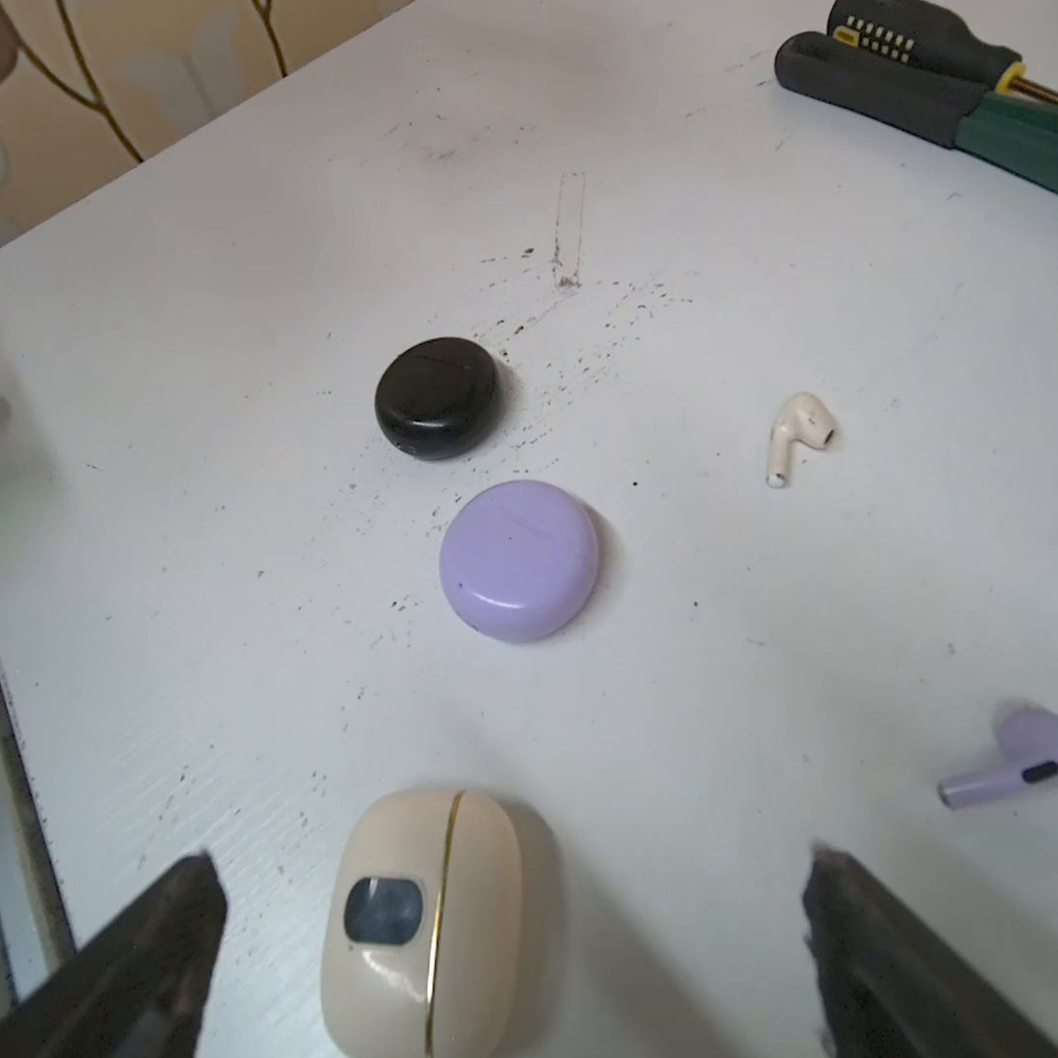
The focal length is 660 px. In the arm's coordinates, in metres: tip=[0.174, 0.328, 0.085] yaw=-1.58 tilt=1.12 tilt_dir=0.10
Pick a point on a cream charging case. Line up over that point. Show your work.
Cream charging case: at (424, 924)
Where the gripper would land: (574, 959)
Offset right in the image ≈ -0.029 m
Offset up in the image ≈ 0.004 m
Image right, in the arm's axes = (cos(yaw), sin(yaw)) = (cos(-1.58), sin(-1.58)) = (-0.009, -1.000)
Image up, in the arm's axes = (-sin(yaw), cos(yaw)) = (1.000, -0.009)
Move = offset right × image right + offset up × image up = -0.029 × (-0.009, -1.000) + 0.004 × (1.000, -0.009) = (0.004, 0.029) m
Target = tip + move = (0.174, 0.328) + (0.004, 0.029) = (0.178, 0.357) m
Length of the move = √(0.004² + 0.029²) = 0.029 m
Lined up already (within 0.02 m)? 0.029 ≥ 0.02, so no
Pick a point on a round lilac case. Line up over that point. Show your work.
Round lilac case: at (520, 558)
Where the gripper would land: (574, 959)
Offset right in the image ≈ -0.008 m
Offset up in the image ≈ 0.092 m
Image right, in the arm's axes = (cos(yaw), sin(yaw)) = (cos(-1.58), sin(-1.58)) = (-0.009, -1.000)
Image up, in the arm's axes = (-sin(yaw), cos(yaw)) = (1.000, -0.009)
Move = offset right × image right + offset up × image up = -0.008 × (-0.009, -1.000) + 0.092 × (1.000, -0.009) = (0.092, 0.007) m
Target = tip + move = (0.174, 0.328) + (0.092, 0.007) = (0.266, 0.335) m
Length of the move = √(0.092² + 0.007²) = 0.092 m
Lined up already (within 0.02 m)? 0.092 ≥ 0.02, so no
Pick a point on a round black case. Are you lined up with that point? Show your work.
Round black case: at (440, 397)
Where the gripper would land: (574, 959)
Offset right in the image ≈ -0.037 m
Offset up in the image ≈ 0.163 m
Image right, in the arm's axes = (cos(yaw), sin(yaw)) = (cos(-1.58), sin(-1.58)) = (-0.009, -1.000)
Image up, in the arm's axes = (-sin(yaw), cos(yaw)) = (1.000, -0.009)
Move = offset right × image right + offset up × image up = -0.037 × (-0.009, -1.000) + 0.163 × (1.000, -0.009) = (0.163, 0.036) m
Target = tip + move = (0.174, 0.328) + (0.163, 0.036) = (0.337, 0.364) m
Length of the move = √(0.163² + 0.036²) = 0.167 m
Lined up (within 0.02 m)? 0.167 ≥ 0.02, so no
